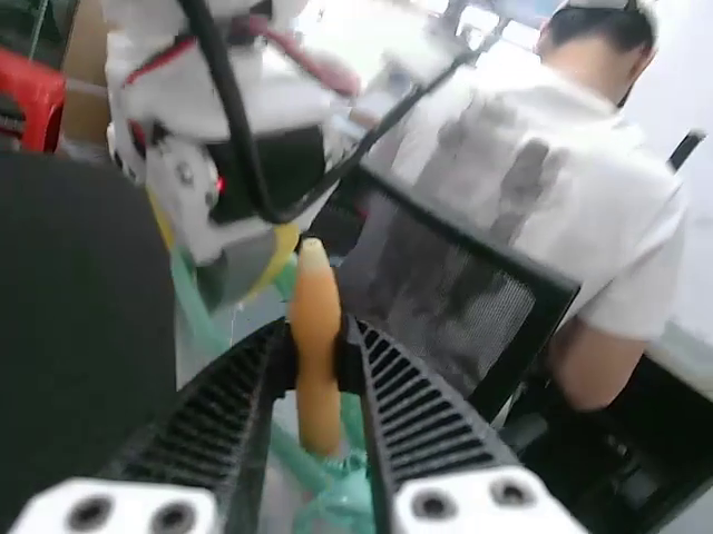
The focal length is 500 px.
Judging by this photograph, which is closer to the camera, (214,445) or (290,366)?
(214,445)

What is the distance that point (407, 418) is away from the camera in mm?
94

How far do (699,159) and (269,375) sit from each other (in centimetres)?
200.1

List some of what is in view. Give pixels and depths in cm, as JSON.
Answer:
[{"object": "stick", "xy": [316, 383], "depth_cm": 12.9}]

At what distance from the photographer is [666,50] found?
175.0 cm

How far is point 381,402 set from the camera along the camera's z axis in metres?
0.099

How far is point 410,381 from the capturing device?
0.342 feet

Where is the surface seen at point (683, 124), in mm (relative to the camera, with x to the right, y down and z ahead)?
(1134, -463, 1723)

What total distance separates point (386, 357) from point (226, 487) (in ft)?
0.143

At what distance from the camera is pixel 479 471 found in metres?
0.082

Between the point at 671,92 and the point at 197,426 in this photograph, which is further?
the point at 671,92

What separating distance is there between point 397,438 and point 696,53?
2.107m

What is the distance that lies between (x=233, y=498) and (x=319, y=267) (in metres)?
0.060

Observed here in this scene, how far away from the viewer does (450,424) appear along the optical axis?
0.092 metres

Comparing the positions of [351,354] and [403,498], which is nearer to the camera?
[403,498]

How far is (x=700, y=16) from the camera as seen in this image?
66.29 inches

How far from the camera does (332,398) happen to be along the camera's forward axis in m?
0.132

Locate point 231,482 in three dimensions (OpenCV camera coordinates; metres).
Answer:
(-0.019, 0.036, 0.081)
